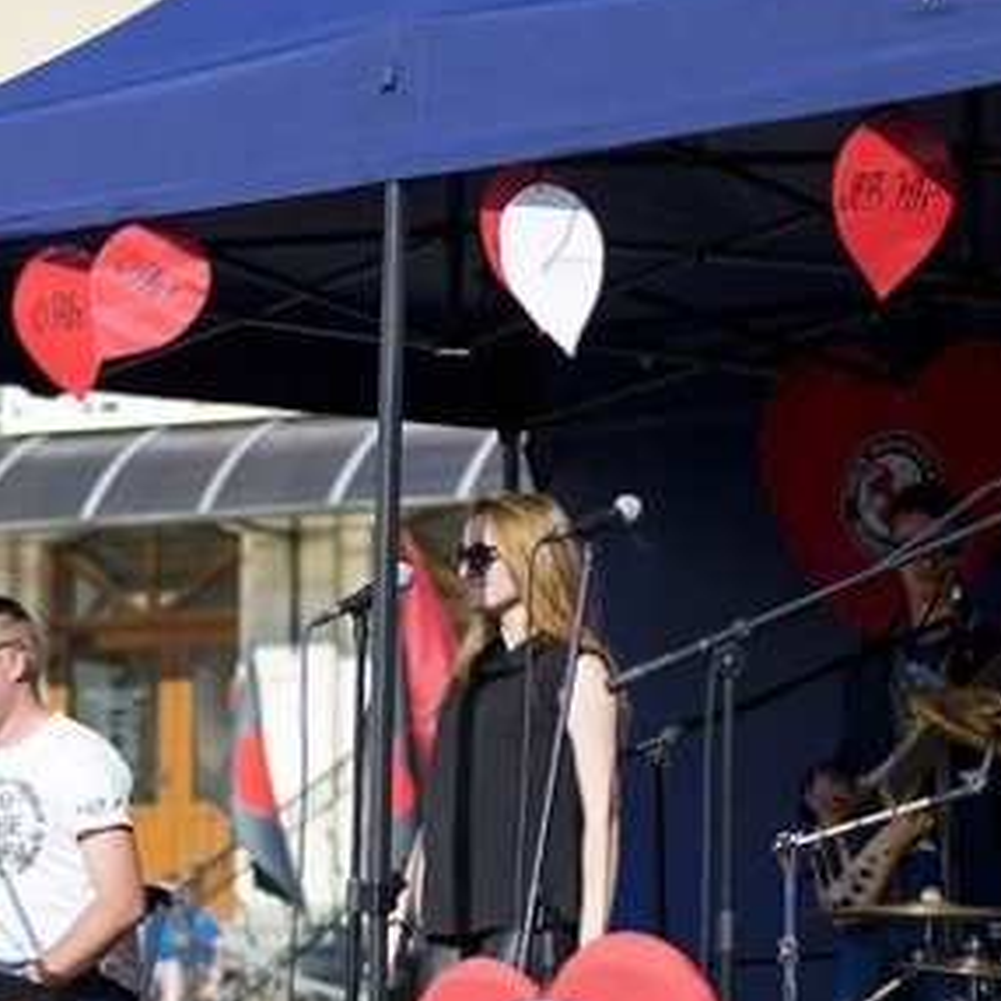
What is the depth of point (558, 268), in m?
7.16
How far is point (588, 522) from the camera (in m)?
6.66
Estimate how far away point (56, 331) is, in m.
8.03
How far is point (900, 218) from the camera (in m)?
6.99
